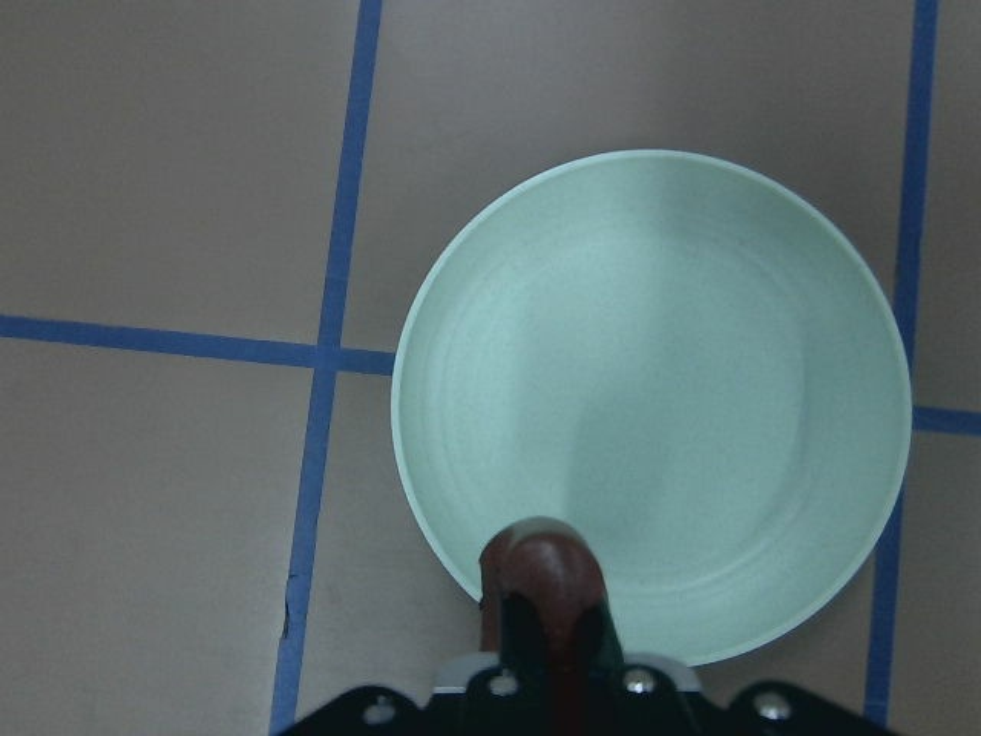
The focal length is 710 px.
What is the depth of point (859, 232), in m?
0.30
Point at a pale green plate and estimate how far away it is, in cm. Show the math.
Location: (659, 384)
Endpoints: (407, 314), (902, 482)
Span in pixels = √((902 - 407)² + (482 - 314)²) = 523 px
Real span ≈ 19.8 cm
Depth = focal length × real span / span in pixels = 710 × 19.8 / 523 = 26.9 cm
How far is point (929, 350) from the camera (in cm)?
29.6
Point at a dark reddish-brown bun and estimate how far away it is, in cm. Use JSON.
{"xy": [540, 571], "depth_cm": 13.8}
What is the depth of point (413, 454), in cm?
27.8
